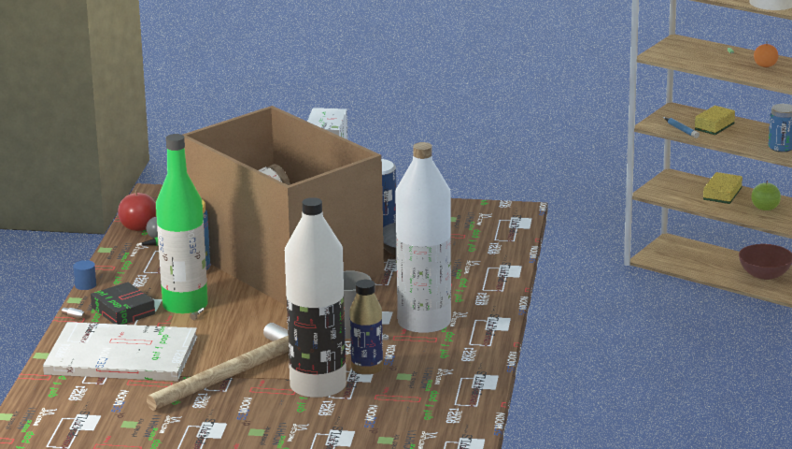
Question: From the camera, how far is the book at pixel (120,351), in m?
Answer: 3.54 m

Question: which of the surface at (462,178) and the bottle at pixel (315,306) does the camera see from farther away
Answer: the surface at (462,178)

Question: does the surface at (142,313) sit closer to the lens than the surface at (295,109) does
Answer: yes

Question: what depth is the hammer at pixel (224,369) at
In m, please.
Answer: 3.47 m

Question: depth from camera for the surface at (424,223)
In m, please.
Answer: 3.54 m

